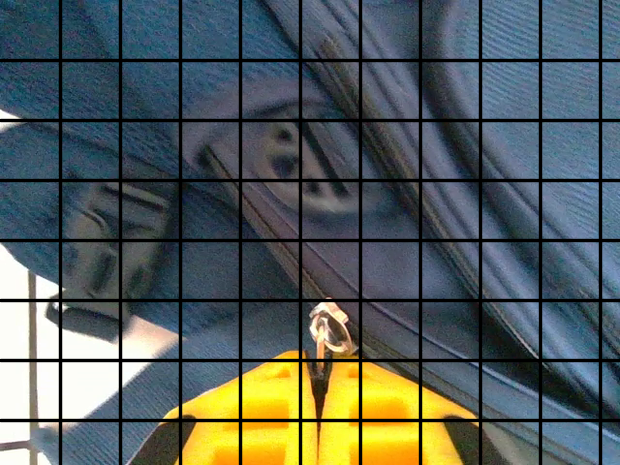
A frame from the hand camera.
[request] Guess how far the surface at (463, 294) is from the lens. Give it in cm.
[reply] 11.8 cm
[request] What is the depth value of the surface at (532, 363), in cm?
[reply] 11.2 cm
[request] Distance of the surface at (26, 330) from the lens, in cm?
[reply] 14.6 cm
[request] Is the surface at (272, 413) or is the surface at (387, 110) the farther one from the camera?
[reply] The surface at (387, 110)
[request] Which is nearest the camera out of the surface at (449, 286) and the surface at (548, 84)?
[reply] The surface at (449, 286)
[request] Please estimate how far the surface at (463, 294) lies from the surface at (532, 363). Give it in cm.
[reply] 2.7 cm
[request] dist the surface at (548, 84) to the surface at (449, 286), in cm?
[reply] 8.6 cm
